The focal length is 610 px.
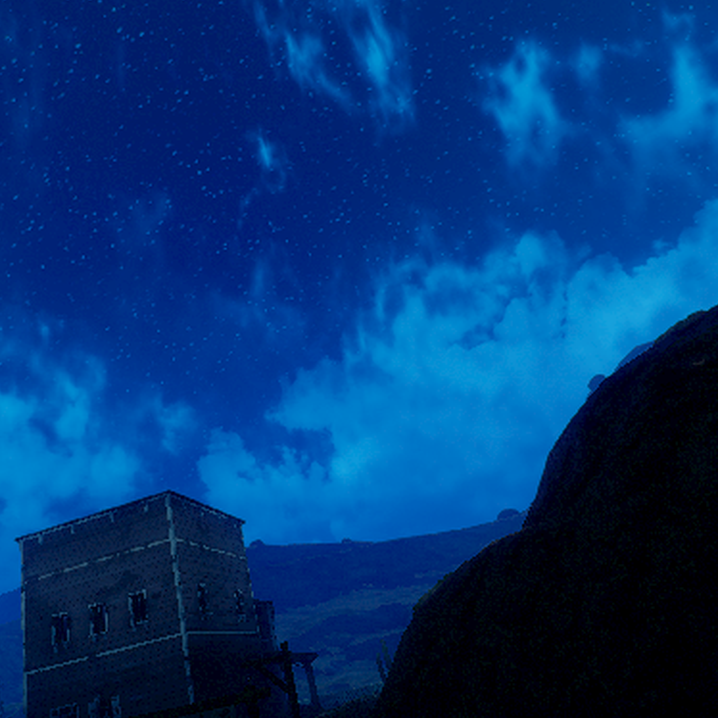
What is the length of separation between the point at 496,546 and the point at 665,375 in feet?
13.6

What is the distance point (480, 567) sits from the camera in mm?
11546

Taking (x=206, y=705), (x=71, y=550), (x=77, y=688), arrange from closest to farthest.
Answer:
1. (x=206, y=705)
2. (x=77, y=688)
3. (x=71, y=550)

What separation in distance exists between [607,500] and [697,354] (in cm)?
301

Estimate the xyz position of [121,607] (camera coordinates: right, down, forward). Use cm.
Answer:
(-1034, 1088, 2486)

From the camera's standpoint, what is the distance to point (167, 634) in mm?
23938

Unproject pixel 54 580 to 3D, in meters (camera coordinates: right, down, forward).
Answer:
(-14.01, 10.26, 26.10)

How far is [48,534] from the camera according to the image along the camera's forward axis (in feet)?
89.0

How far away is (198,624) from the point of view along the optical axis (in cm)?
2515

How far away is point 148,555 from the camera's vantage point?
25.6 metres

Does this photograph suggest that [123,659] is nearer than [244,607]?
Yes

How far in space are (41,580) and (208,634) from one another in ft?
27.1

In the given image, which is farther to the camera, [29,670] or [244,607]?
[244,607]

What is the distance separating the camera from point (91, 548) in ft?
86.4

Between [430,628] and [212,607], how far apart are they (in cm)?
1792

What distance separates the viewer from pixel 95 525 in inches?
1054

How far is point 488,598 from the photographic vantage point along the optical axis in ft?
35.5

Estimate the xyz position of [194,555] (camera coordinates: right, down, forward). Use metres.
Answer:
(-7.65, 9.20, 26.99)

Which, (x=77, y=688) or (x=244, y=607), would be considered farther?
(x=244, y=607)

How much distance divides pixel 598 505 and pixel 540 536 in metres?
1.42

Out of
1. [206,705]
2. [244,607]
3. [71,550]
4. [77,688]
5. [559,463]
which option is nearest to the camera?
[206,705]

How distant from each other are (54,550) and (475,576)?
75.0 feet

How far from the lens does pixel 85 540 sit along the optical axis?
26.6 metres
